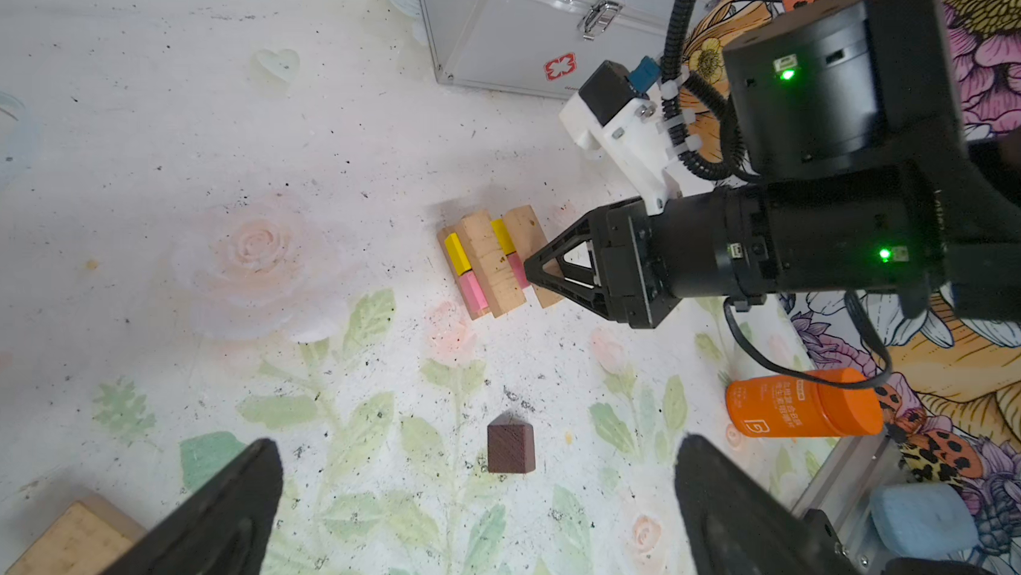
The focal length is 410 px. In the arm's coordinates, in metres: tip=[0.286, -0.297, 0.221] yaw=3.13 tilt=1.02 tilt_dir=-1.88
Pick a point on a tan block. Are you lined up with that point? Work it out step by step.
Tan block: pixel (95, 532)
Where the gripper would land if lowered straight down: (340, 465)
Gap right in the image ≈ -0.107 m
Gap up in the image ≈ -0.023 m
Image right, in the arm's axes = (cos(yaw), sin(yaw)) = (cos(3.13), sin(3.13)) = (-1.000, 0.012)
Image up, in the arm's axes = (-sin(yaw), cos(yaw)) = (-0.012, -1.000)
Move = gap right × image right + gap up × image up = -0.107 × (-1.000, 0.012) + (-0.023) × (-0.012, -1.000) = (0.107, 0.022) m
New position = tip + move = (0.286, -0.297) + (0.107, 0.022) = (0.393, -0.275) m
Length of the move = √(0.107² + 0.022²) = 0.109 m
Lined up (within 0.02 m)? 0.109 ≥ 0.02, so no
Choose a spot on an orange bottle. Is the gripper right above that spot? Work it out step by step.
Orange bottle: pixel (780, 406)
Where the gripper would land if lowered straight down: (340, 465)
Gap right in the image ≈ 0.381 m
Gap up in the image ≈ 0.039 m
Image right, in the arm's axes = (cos(yaw), sin(yaw)) = (cos(3.13), sin(3.13)) = (-1.000, 0.012)
Image up, in the arm's axes = (-sin(yaw), cos(yaw)) = (-0.012, -1.000)
Move = gap right × image right + gap up × image up = 0.381 × (-1.000, 0.012) + 0.039 × (-0.012, -1.000) = (-0.381, -0.034) m
New position = tip + move = (0.286, -0.297) + (-0.381, -0.034) = (-0.095, -0.331) m
Length of the move = √((-0.381)² + (-0.034)²) = 0.383 m
Lined up (within 0.02 m)? 0.383 ≥ 0.02, so no
